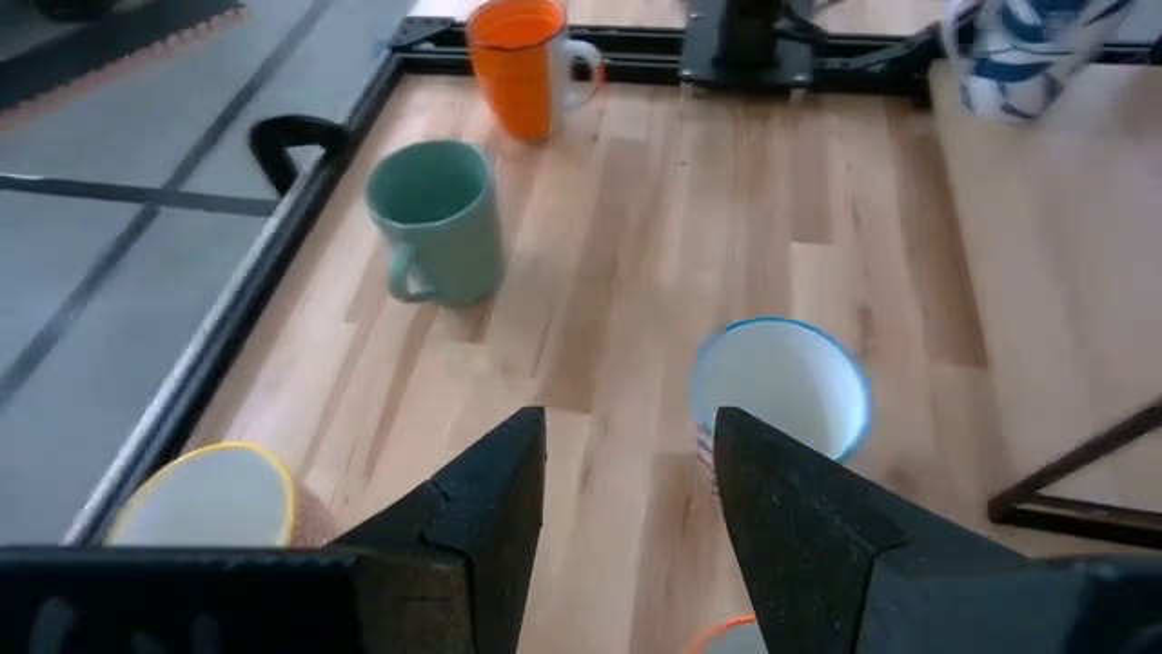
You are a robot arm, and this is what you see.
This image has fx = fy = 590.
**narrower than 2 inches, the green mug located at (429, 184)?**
no

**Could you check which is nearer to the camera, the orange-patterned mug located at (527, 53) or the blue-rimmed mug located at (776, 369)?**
blue-rimmed mug

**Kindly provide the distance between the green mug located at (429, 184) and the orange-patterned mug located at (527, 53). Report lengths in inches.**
5.7

